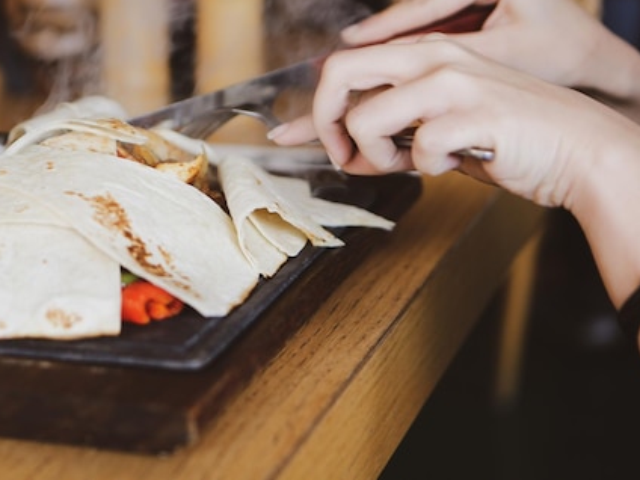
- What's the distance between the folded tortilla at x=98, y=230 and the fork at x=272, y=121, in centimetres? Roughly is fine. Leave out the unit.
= 17
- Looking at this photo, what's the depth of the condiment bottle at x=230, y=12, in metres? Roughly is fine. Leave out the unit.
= 1.08
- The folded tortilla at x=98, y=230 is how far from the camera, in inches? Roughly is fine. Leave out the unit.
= 24
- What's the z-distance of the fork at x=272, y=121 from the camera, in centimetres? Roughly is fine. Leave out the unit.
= 76
